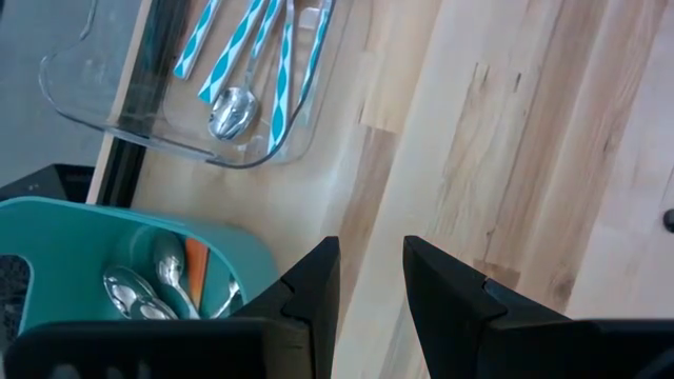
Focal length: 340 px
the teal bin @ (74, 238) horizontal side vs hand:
Left.
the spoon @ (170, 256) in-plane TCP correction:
165 mm to the left and 103 mm down.
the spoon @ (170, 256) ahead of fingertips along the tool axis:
172 mm.
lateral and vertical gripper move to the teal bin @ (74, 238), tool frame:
219 mm to the left and 68 mm down.
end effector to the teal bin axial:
139 mm.
